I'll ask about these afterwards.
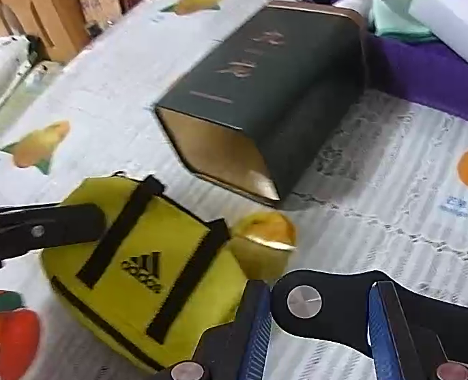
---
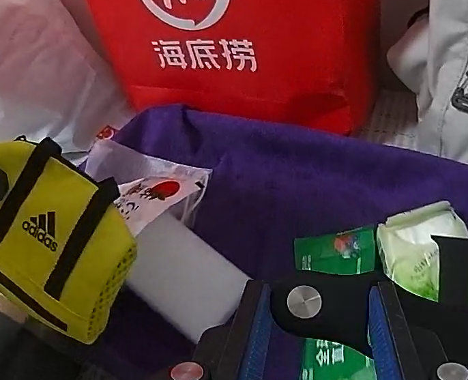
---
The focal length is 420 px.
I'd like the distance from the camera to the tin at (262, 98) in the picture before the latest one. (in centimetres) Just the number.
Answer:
20.6
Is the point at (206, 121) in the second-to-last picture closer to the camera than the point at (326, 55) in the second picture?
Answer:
Yes.
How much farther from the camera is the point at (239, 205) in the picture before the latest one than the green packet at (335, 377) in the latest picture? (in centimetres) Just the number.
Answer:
4.5
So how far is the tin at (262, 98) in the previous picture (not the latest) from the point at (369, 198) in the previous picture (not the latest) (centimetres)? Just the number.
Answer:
8.1
